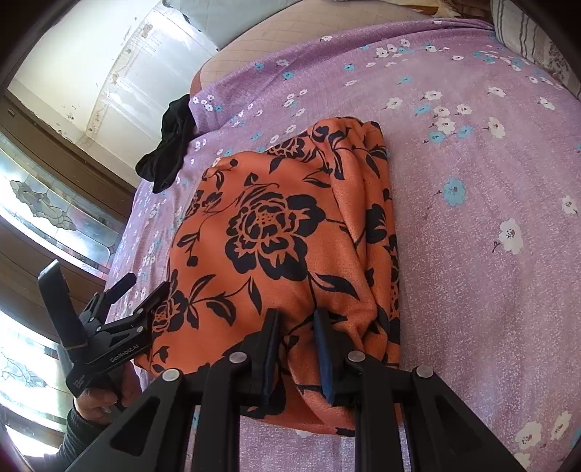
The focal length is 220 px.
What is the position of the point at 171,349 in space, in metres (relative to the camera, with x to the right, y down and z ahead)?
(-0.082, 0.063, 0.123)

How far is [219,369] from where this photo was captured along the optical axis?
2.61 inches

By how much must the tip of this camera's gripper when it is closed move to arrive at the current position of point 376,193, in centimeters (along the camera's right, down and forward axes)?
(5.3, -7.7, 0.5)

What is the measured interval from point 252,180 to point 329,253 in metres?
0.13

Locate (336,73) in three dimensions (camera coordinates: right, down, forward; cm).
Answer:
(8.0, -34.5, 31.1)

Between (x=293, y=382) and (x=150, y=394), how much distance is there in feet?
0.21

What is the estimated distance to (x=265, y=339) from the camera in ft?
0.28

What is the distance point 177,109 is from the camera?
1.755ft

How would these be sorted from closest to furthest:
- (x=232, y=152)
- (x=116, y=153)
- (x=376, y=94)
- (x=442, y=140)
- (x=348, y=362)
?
1. (x=348, y=362)
2. (x=442, y=140)
3. (x=376, y=94)
4. (x=232, y=152)
5. (x=116, y=153)

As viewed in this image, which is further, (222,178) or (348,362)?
(222,178)

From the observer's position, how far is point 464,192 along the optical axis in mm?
120

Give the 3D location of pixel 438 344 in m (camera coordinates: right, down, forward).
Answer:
(0.079, 0.049, 0.096)

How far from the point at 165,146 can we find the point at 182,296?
667 mm

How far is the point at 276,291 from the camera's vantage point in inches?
4.48

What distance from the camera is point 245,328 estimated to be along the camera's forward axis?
0.11 metres

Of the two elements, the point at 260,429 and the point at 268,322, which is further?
the point at 260,429

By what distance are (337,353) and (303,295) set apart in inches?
1.49

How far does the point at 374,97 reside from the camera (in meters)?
0.23

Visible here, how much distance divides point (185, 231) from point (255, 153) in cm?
11.1

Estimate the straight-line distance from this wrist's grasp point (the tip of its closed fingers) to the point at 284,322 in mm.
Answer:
25

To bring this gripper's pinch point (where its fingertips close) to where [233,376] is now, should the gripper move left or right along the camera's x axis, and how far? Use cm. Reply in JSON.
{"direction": "left", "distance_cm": 2.2}

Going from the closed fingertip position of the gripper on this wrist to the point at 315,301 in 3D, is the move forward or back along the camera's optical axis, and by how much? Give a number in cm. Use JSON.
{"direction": "back", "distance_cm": 2.1}

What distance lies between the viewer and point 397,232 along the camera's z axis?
14.2 centimetres

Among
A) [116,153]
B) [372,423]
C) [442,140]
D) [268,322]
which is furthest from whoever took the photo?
[116,153]

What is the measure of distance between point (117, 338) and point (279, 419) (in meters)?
0.17

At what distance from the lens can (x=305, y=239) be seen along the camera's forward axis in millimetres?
123

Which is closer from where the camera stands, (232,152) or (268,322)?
(268,322)
